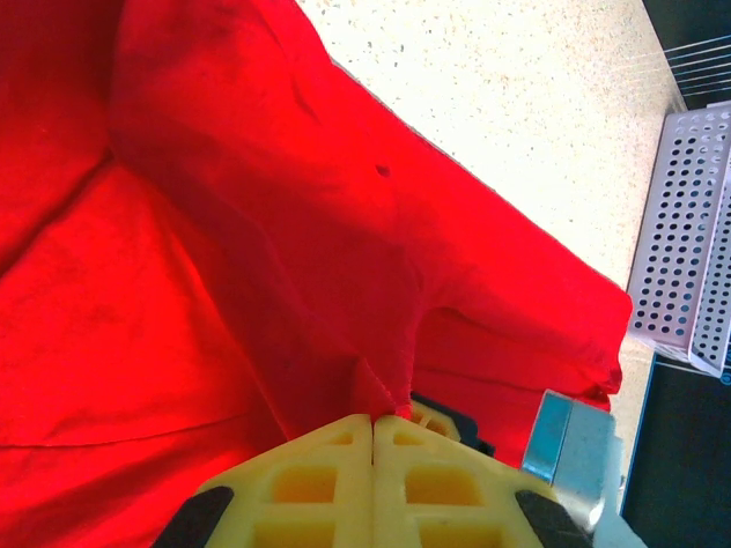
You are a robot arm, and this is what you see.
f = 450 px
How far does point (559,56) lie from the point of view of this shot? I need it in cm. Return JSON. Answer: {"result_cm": 39.9}
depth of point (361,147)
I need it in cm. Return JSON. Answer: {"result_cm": 24.1}
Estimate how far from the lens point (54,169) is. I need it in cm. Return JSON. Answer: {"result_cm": 16.1}
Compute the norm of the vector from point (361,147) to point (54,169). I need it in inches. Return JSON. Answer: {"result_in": 5.5}
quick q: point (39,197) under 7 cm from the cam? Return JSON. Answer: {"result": false}
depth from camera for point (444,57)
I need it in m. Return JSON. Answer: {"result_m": 0.298}
